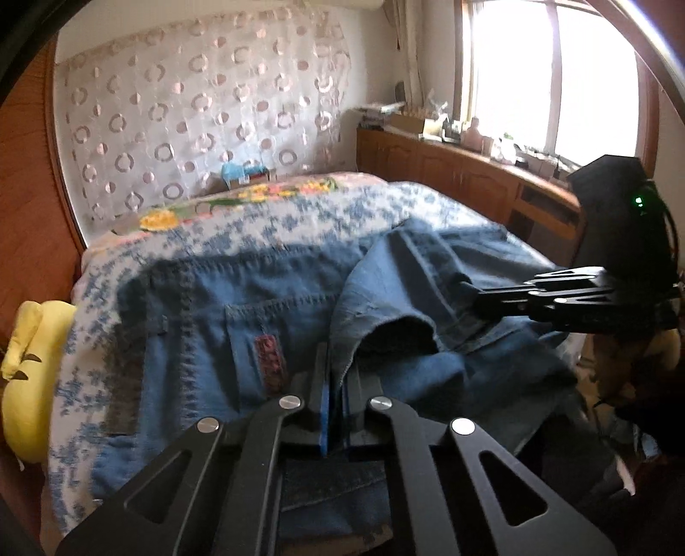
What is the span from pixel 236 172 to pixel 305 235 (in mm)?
1666

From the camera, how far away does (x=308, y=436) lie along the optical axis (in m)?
0.07

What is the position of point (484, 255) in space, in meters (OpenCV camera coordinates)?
(0.195, -0.043, 0.309)

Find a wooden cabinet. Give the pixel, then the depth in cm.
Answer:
[466,173], 127.8 cm

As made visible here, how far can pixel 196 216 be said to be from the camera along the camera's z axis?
3.327 ft

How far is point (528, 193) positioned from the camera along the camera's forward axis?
0.99 meters

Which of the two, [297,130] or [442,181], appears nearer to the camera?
[442,181]

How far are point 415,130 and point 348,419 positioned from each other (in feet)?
6.26

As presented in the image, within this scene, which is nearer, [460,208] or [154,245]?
[154,245]

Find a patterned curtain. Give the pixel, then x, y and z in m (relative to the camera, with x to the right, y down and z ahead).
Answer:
(201, 111), at (-0.930, -1.216, 1.356)

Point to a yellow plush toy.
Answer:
(30, 377)

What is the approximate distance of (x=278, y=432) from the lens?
62 millimetres

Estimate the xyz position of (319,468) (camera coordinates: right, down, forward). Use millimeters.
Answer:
(-9, 93, 113)

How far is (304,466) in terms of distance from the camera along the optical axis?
11.3 centimetres

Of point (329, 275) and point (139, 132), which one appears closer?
point (329, 275)

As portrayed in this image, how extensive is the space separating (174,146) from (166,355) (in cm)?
189.9

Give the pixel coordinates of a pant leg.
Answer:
[385,317]

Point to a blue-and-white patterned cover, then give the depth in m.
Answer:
(300,218), 0.395 m

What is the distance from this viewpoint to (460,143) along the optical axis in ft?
4.84

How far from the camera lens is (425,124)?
1.45 metres

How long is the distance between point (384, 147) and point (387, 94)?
0.66 metres

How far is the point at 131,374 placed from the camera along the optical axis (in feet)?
0.52
